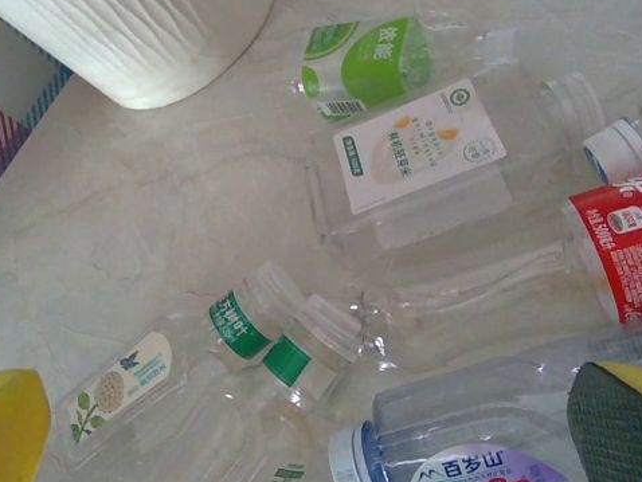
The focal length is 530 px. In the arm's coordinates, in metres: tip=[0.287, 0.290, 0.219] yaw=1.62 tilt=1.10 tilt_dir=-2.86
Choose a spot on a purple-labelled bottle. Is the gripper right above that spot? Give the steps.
Purple-labelled bottle: pixel (481, 462)
Where the gripper would land: (471, 477)
Offset right in the picture ≈ 0.005 m
Offset up in the picture ≈ 0.005 m
Picture right, in the arm's axes = (cos(yaw), sin(yaw)) = (cos(1.62), sin(1.62)) = (-0.049, 0.999)
Picture up, in the arm's axes = (-sin(yaw), cos(yaw)) = (-0.999, -0.049)
Move = offset right × picture right + offset up × picture up = 0.005 × (-0.049, 0.999) + 0.005 × (-0.999, -0.049) = (-0.005, 0.005) m
Target = tip + move = (0.287, 0.290) + (-0.005, 0.005) = (0.282, 0.295) m
Distance to move = √((-0.005)² + 0.005²) = 0.007 m
Lined up (within 0.02 m)? 0.007 < 0.02, so yes
